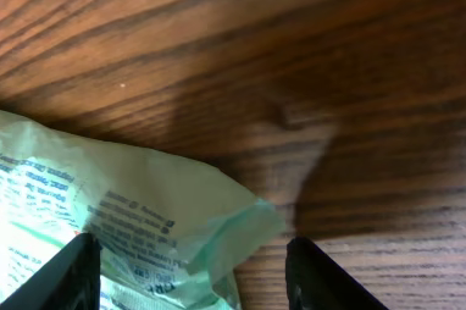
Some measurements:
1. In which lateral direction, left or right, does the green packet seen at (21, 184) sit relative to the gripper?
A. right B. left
B
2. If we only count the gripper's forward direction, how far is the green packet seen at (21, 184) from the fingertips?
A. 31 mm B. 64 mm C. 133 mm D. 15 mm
D
